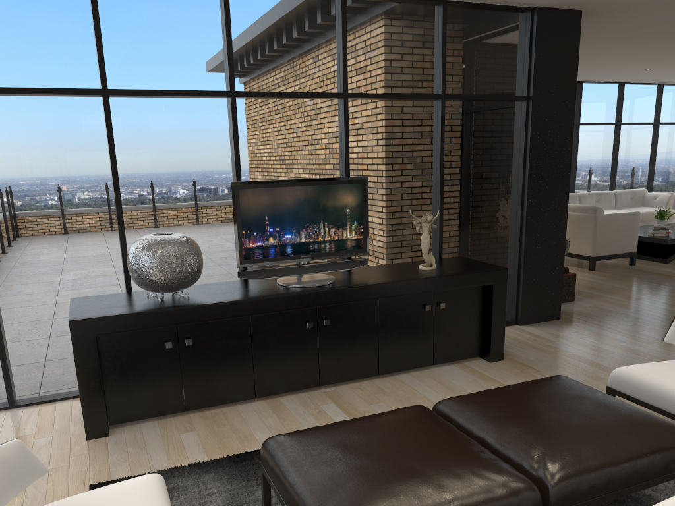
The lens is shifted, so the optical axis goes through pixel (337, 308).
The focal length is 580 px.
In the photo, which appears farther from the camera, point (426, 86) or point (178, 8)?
point (426, 86)

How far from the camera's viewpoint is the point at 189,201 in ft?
13.6

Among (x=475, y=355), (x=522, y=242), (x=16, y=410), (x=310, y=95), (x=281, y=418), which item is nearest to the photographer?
(x=281, y=418)

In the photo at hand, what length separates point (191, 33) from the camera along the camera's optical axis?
12.8 feet

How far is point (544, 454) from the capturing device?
87.5 inches

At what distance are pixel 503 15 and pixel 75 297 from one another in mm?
4006

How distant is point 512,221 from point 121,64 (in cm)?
344

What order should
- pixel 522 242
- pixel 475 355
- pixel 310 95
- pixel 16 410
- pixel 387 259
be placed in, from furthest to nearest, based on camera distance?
1. pixel 522 242
2. pixel 387 259
3. pixel 475 355
4. pixel 310 95
5. pixel 16 410

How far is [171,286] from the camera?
3565 millimetres

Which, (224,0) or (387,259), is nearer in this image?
(224,0)

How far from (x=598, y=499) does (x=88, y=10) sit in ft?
12.8

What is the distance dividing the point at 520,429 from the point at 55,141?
328 cm

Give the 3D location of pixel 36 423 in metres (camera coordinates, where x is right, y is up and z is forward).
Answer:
(-1.91, -0.73, 3.69)

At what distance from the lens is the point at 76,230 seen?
12.8 ft

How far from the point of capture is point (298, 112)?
430cm

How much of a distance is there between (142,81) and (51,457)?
2430 mm

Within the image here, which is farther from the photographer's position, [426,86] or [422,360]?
[426,86]

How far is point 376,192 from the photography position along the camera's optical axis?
184 inches

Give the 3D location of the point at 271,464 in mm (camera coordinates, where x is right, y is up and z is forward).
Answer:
(-267, -630, 2347)

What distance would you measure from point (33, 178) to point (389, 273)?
2464mm

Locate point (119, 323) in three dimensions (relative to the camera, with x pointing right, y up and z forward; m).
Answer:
(-1.26, -0.08, 3.37)

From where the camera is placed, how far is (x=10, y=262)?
149 inches

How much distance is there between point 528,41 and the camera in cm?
488
